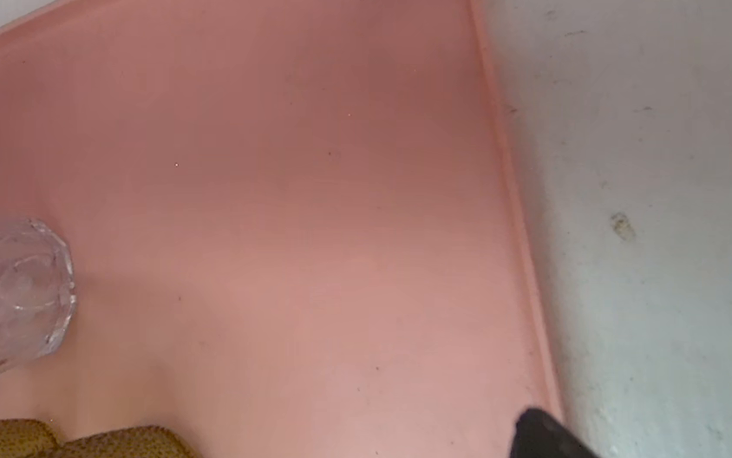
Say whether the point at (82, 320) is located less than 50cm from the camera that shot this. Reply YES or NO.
YES.

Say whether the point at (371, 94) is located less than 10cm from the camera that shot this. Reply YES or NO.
NO.

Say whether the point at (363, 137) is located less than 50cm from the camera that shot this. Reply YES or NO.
YES.

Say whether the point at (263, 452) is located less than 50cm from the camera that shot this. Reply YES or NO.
YES.

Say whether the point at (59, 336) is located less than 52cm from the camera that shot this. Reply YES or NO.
YES.

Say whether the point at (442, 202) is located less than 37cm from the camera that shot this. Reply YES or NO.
YES.

